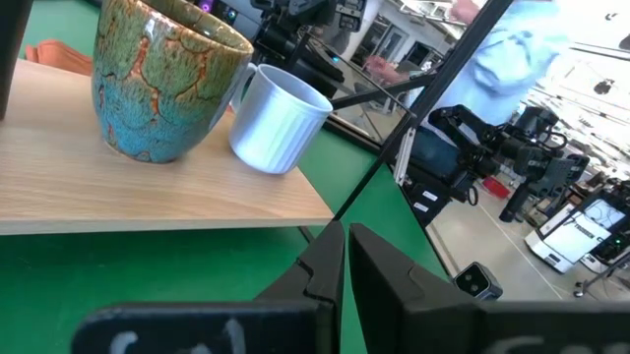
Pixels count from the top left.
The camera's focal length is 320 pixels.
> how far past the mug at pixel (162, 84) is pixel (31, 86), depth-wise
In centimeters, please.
3.3 cm
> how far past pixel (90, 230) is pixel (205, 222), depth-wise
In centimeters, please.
5.4 cm
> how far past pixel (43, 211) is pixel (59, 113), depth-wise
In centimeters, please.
6.7 cm
